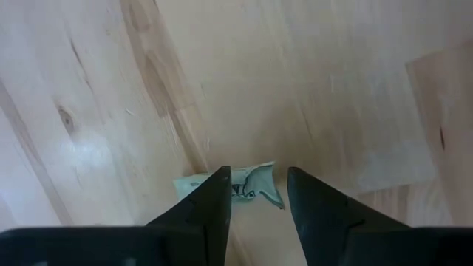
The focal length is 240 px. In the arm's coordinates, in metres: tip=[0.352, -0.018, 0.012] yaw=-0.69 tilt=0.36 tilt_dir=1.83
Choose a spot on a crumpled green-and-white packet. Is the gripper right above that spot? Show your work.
Crumpled green-and-white packet: at (244, 186)
Where the gripper would land: (263, 173)
Offset right in the image ≈ -0.009 m
Offset up in the image ≈ -0.008 m
Image right, in the arm's axes = (cos(yaw), sin(yaw)) = (cos(-0.69), sin(-0.69)) = (0.771, -0.637)
Image up, in the arm's axes = (-sin(yaw), cos(yaw)) = (0.637, 0.771)
Move = offset right · image right + offset up · image up = -0.009 · (0.771, -0.637) + (-0.008) · (0.637, 0.771) = (-0.012, 0.000) m
Target = tip + move = (0.352, -0.018) + (-0.012, 0.000) = (0.340, -0.018) m
Length of the move = √((-0.012)² + 0.000²) = 0.012 m
Lined up (within 0.02 m)? 0.012 < 0.02, so yes
